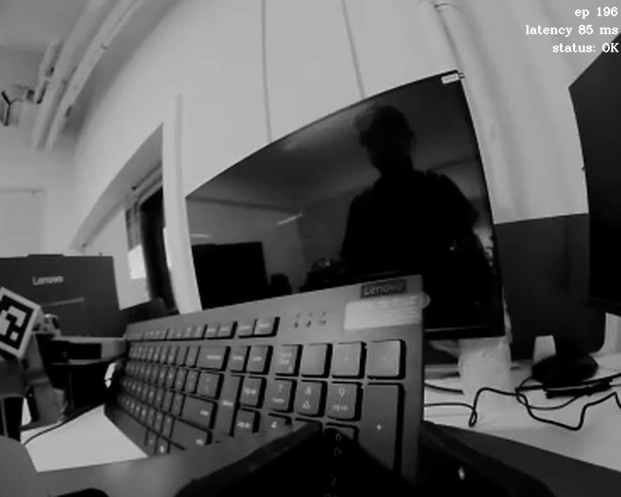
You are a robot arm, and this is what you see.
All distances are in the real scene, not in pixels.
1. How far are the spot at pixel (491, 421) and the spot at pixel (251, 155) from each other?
58.2 cm.
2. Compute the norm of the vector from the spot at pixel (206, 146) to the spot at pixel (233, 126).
14.6 cm.
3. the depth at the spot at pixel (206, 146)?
96.2 cm.
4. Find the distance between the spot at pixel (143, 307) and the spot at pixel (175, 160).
60.3 cm.
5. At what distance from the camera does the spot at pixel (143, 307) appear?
99.1 cm.
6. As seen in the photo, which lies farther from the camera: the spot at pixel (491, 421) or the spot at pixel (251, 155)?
The spot at pixel (251, 155).
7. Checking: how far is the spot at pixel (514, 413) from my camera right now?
21.4 cm.
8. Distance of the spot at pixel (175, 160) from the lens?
104.5 cm.
